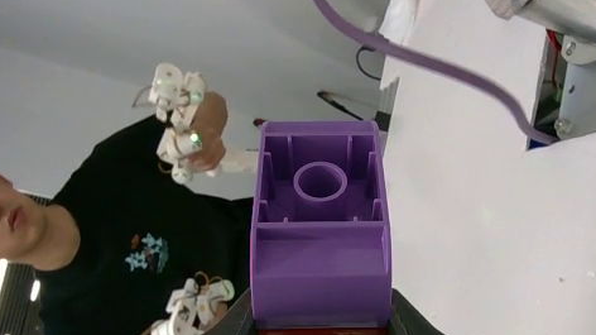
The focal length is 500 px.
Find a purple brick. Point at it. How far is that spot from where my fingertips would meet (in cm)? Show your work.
Where the fingertips would meet: pixel (323, 297), depth ≈ 14.9 cm
Purple brick: pixel (321, 228), depth ≈ 11.3 cm
Ahead = object depth − fingertip depth = 11.3 − 14.9 = -3.6 cm
Right of the fingertips ≈ 0.0 cm
Down from the fingertips ≈ -2.1 cm
Straight-line distance = √(ahead² + right² + down²) = √((-3.6)² + 0.0² + (-2.1)²) = 4.2 cm
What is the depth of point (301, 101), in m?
1.998
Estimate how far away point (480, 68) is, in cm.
55.2
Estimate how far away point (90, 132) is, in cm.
207.4
